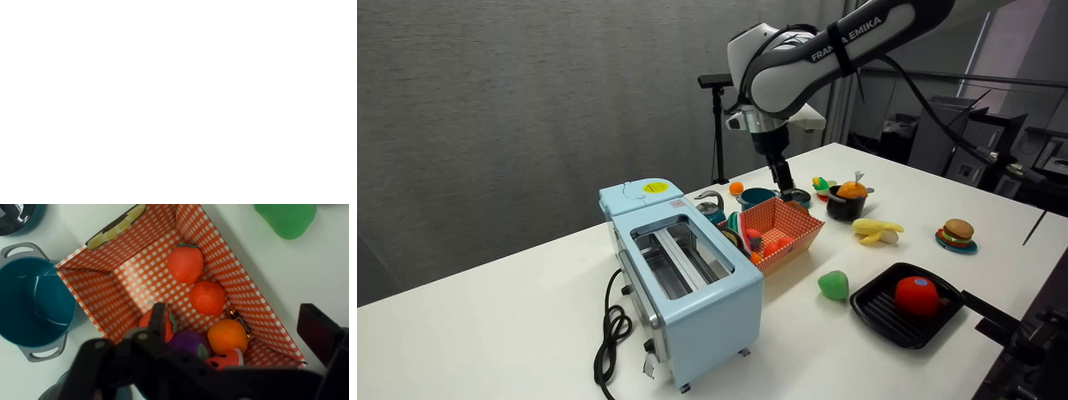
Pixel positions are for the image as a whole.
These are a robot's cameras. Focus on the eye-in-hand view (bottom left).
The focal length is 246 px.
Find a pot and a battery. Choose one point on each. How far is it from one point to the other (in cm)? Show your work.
Pot: pixel (29, 303), depth: about 36.8 cm
Battery: pixel (238, 317), depth: about 36.2 cm
Gap across the image: about 31.1 cm
Depth gap = 36.8 - 36.2 = 0.6 cm
Distance = sqrt(gap across the image^2 + depth gap^2) = sqrt(31.1^2 + 0.6^2) = 31.1 cm
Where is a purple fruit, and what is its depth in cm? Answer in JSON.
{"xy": [187, 343], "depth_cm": 31.7}
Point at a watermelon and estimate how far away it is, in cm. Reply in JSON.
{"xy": [229, 359], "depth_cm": 29.4}
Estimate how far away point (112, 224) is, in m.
0.272
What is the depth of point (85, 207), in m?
0.373
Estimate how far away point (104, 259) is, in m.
0.328
